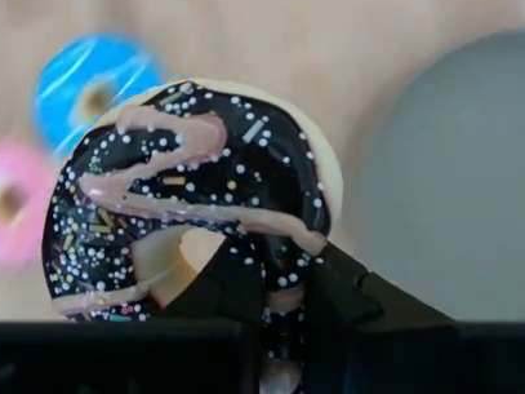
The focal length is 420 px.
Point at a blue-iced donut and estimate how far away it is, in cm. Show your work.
Position in the image: (103, 70)
Opposite edges: (37, 124), (138, 45)
Size in the image = sqrt((138 - 37)^2 + (124 - 45)^2) = 128 px
Real size: about 7.8 cm
Depth = focal length * real size / size in the image = 420 * 7.8 / 128 = 25.6 cm
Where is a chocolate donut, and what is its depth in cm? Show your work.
Position in the image: (198, 159)
Opposite edges: (62, 170), (315, 255)
Size in the image = sqrt((315 - 62)^2 + (255 - 170)^2) = 267 px
Real size: about 5.9 cm
Depth = focal length * real size / size in the image = 420 * 5.9 / 267 = 9.3 cm
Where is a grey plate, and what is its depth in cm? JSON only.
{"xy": [499, 181], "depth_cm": 26.0}
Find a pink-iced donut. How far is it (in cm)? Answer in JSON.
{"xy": [3, 180], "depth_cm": 26.0}
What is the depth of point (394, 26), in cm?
25.9
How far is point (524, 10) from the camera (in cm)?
25.2
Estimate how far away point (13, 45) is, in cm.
27.8
